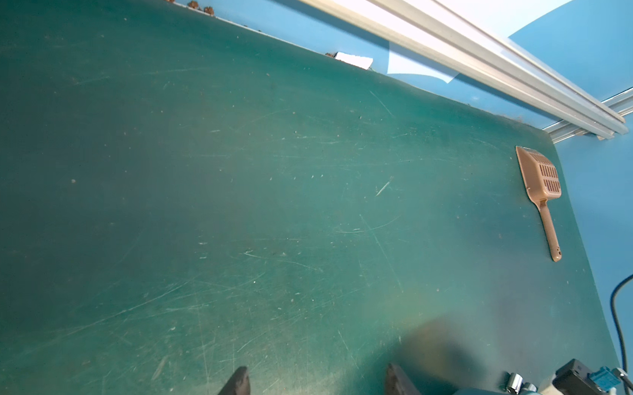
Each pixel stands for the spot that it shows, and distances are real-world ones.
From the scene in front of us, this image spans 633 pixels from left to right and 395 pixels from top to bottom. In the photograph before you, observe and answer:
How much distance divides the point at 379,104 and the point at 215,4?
0.571ft

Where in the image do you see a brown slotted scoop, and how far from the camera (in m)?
(541, 183), 0.410 m

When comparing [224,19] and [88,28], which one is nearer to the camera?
[88,28]

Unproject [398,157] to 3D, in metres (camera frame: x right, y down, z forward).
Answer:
(0.090, -0.040, 0.280)

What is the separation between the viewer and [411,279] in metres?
0.24

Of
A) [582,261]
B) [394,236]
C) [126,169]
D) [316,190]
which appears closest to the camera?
[126,169]

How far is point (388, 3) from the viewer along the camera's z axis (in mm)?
208

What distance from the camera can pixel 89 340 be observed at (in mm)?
126

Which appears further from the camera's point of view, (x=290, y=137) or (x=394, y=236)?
(x=394, y=236)

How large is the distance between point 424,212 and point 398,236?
0.05 m

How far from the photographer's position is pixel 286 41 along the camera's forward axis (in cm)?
25.7

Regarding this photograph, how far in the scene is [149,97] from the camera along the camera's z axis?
0.17m

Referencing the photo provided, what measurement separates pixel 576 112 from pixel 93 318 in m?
0.65

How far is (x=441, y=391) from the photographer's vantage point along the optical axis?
0.23m

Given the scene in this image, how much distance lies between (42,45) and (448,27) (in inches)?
11.71

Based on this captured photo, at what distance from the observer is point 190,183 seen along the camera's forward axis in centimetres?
17.0

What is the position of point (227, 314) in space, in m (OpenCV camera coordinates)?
(-0.056, 0.070, 0.158)

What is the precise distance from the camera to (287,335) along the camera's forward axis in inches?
6.78
